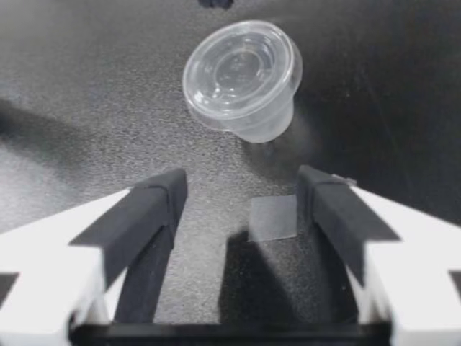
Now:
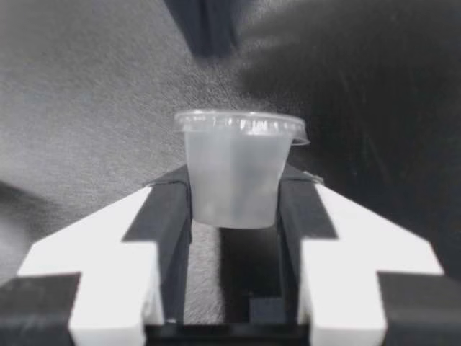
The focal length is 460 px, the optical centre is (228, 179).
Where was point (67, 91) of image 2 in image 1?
[104, 42]
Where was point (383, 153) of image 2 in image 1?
[372, 78]
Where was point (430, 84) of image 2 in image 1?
[415, 23]
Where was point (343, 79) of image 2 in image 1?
[341, 22]
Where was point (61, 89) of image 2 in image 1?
[99, 40]
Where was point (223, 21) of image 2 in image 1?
out of view
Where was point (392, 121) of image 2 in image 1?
[380, 53]
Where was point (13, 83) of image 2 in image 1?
[57, 38]
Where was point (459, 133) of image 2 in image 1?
[437, 60]
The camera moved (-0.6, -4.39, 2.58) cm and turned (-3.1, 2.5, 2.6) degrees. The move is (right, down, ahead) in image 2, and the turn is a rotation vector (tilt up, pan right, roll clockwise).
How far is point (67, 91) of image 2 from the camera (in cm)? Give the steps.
Same point in image 1: (104, 42)
Lens distortion: small
Without the rotation = (104, 42) rotated by (3.1, -2.5, -2.6) degrees = (73, 19)
Disparity in y = 19 − 91 = -72 px
Pixels from centre = 19 − 179 = -160 px
Depth = (focal length × move down − pixels from centre × move ahead) ÷ disparity = (460 × (-4.39) − (-160) × 2.58) ÷ (-72) = (-2019.4 − (-412.8)) ÷ (-72) = -1606.6 ÷ (-72) = 22.3 cm
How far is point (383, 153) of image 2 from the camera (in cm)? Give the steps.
Same point in image 1: (372, 78)
Lens distortion: small
Without the rotation = (372, 78) rotated by (3.1, -2.5, -2.6) degrees = (347, 47)
Disparity in y = 47 − 153 = -106 px
Pixels from centre = 47 − 179 = -132 px
Depth = (focal length × move down − pixels from centre × move ahead) ÷ disparity = (460 × (-4.39) − (-132) × 2.58) ÷ (-106) = (-2019.4 − (-340.56)) ÷ (-106) = -1678.84 ÷ (-106) = 15.8 cm
